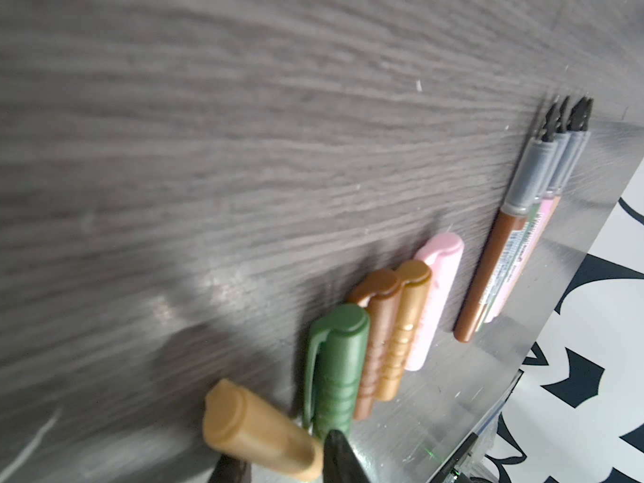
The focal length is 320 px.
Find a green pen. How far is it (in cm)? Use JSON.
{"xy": [338, 337], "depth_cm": 8.7}
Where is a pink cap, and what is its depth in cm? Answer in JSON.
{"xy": [441, 252], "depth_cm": 11.1}
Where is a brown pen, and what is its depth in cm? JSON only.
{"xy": [375, 293], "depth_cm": 9.5}
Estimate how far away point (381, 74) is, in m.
0.07
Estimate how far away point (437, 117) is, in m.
0.09
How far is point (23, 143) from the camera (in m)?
0.04
